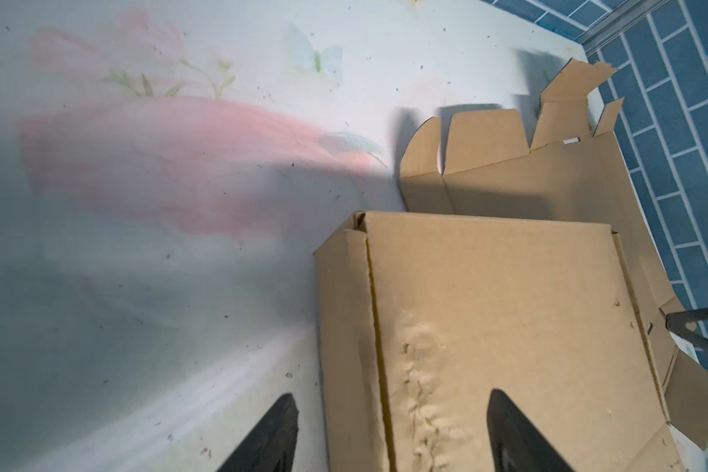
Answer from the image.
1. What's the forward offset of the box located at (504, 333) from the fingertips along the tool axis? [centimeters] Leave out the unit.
6.2
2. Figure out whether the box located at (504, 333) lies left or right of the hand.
right
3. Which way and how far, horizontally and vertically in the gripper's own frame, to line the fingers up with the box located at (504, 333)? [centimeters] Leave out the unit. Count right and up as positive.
(6.6, -3.2)
